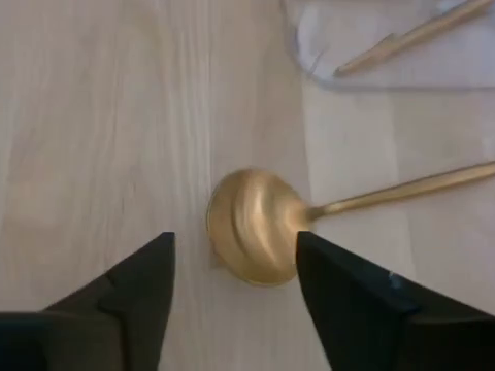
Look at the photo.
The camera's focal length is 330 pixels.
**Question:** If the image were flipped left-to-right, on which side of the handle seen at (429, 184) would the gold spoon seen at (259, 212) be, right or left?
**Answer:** right

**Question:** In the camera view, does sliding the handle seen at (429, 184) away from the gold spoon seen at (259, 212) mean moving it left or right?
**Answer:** right

